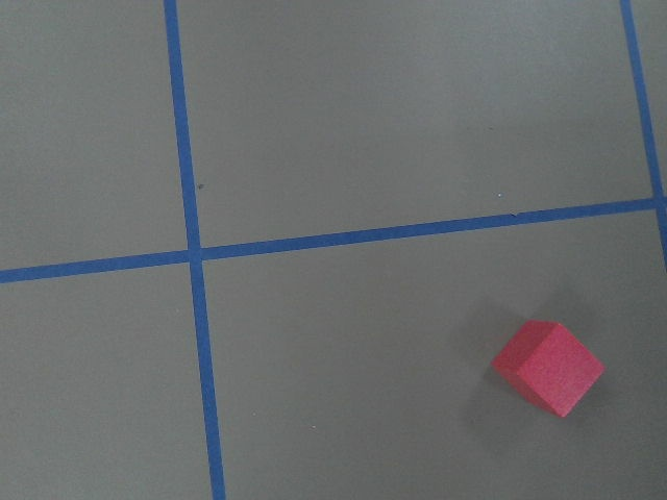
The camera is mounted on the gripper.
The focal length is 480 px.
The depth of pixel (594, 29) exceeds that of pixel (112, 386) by 0.057 meters.
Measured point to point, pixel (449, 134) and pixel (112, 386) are 0.342 meters apart.
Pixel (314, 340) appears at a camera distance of 0.391 meters.
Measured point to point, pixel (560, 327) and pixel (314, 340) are 0.186 meters apart.
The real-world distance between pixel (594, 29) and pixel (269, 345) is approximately 0.398 meters.
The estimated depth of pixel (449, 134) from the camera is 0.413 meters.
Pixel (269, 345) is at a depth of 0.388 meters.
